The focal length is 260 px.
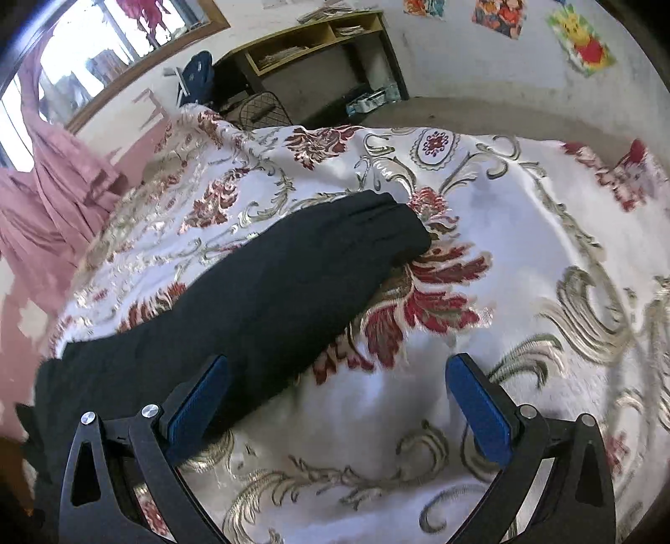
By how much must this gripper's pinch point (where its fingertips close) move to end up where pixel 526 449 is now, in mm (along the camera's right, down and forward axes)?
(50, 8, -85)

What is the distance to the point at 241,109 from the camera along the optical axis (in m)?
0.608

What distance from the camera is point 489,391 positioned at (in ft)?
0.237

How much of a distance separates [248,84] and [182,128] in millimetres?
285

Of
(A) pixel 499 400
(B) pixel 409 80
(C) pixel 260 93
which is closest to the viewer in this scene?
(A) pixel 499 400

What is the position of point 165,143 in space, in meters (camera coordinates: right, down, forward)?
(-0.576, -0.468, 0.633)

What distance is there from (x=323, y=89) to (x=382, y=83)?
20.74 inches

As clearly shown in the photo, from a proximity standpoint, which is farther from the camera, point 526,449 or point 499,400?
point 499,400

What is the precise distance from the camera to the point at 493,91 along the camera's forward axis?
2.950 ft

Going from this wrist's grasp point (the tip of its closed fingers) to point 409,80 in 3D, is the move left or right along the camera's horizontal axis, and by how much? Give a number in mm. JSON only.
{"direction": "right", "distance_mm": 468}

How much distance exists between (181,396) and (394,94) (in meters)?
1.917

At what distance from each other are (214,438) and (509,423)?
157 millimetres

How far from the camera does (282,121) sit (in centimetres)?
69.8

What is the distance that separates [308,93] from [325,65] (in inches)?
11.71

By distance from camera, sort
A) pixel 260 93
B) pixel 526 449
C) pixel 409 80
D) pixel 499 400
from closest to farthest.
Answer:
pixel 526 449, pixel 499 400, pixel 260 93, pixel 409 80

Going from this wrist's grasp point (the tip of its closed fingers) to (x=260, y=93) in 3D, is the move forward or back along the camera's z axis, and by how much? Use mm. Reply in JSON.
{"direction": "forward", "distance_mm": 536}

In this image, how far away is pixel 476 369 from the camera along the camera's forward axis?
0.281ft

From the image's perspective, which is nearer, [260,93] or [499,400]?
[499,400]

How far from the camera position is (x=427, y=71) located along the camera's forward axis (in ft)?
3.562

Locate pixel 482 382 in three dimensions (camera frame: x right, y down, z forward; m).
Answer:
(0.053, 0.036, 0.079)

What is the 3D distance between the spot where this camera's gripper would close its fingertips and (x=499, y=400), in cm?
8.2

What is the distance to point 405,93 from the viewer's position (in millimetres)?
1326

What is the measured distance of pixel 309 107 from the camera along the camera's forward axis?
3.591ft

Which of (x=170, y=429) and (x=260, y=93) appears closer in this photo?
(x=170, y=429)

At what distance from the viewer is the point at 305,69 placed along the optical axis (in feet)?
3.290

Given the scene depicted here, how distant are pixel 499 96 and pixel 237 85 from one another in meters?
1.275

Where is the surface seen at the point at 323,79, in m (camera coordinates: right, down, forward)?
(-0.075, -1.150, 1.123)
